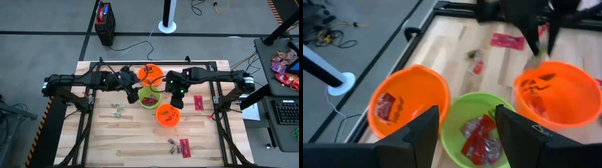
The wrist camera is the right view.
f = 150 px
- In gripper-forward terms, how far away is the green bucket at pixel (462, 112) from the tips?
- It's 0.211 m.
